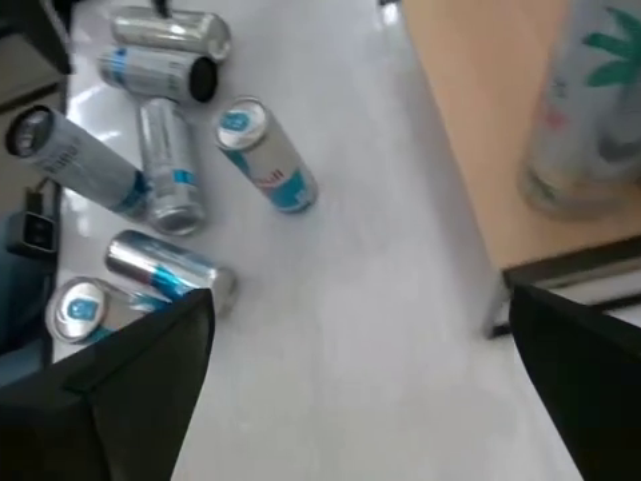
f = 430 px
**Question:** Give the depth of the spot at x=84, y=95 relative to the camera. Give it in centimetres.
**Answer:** Approximately 62.3 centimetres.

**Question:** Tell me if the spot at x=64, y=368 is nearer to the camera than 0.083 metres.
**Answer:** Yes.

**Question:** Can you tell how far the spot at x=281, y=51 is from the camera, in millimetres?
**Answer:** The depth is 542 millimetres.

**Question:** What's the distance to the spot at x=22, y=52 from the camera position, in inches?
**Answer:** Approximately 81.3 inches.

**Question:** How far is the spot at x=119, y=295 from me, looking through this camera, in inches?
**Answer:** Roughly 13.7 inches from the viewpoint.

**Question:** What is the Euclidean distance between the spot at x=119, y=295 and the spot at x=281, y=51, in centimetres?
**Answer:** Estimated: 36.0 centimetres.

